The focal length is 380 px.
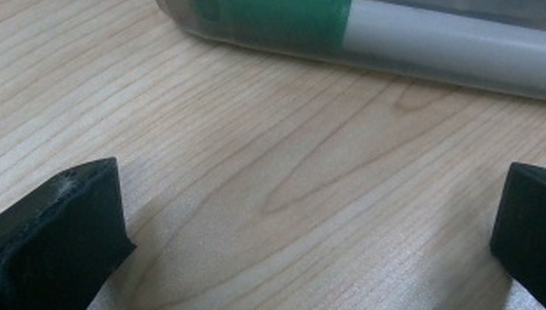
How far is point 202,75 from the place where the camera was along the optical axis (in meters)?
0.121

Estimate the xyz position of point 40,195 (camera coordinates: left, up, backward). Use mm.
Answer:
(42, -7, -67)

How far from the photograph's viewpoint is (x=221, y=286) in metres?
0.094

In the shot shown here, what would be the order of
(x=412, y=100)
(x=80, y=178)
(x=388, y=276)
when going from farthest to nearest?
(x=412, y=100)
(x=388, y=276)
(x=80, y=178)

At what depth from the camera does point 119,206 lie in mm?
81

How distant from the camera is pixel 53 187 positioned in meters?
0.070

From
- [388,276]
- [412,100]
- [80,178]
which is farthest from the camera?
[412,100]

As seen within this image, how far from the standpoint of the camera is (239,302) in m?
0.093

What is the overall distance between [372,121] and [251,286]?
0.197 feet

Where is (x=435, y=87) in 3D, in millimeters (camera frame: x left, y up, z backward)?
(-52, 21, -120)

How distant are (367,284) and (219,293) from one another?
0.123 feet

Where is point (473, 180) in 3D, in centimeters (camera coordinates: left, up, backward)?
(-5.8, -0.7, -10.8)

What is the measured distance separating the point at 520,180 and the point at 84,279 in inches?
3.54

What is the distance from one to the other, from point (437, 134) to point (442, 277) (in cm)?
4.2

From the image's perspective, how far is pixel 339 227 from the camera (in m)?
0.101

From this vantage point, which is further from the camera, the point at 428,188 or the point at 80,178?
the point at 428,188

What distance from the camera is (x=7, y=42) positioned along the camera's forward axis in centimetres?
12.5

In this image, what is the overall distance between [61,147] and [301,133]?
0.230 ft

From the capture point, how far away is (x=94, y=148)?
11.0 centimetres

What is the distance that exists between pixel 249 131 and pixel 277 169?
15 mm

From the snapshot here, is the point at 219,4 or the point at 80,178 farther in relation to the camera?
the point at 219,4

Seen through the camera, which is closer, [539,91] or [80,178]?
[80,178]

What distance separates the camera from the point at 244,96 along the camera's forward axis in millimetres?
118
